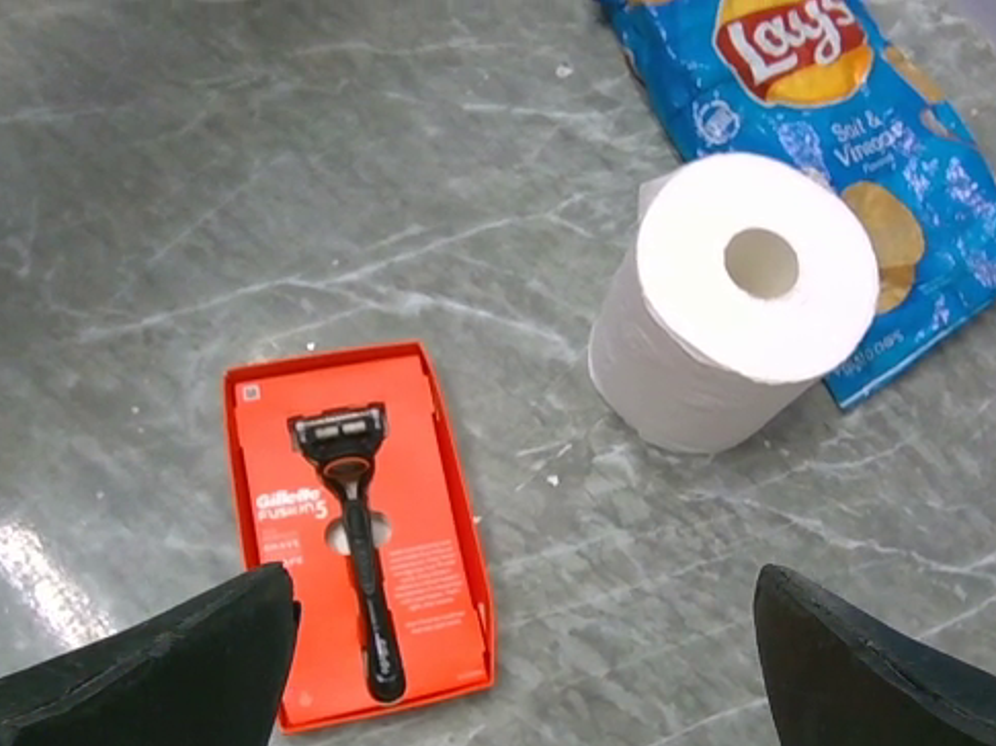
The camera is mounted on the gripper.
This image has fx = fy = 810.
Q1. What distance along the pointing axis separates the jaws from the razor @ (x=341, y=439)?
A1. Approximately 7.2 in.

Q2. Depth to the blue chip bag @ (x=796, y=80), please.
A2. Approximately 18.1 in.

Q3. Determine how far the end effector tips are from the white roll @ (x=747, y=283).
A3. Approximately 10.5 in.

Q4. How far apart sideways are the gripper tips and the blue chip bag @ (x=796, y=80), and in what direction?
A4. 5.7 in to the right.

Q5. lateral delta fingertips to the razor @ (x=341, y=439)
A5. 3.8 in to the left.

